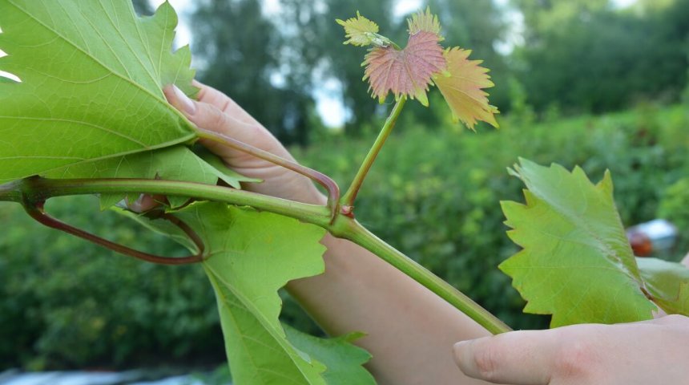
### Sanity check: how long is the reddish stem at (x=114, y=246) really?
9.2 cm

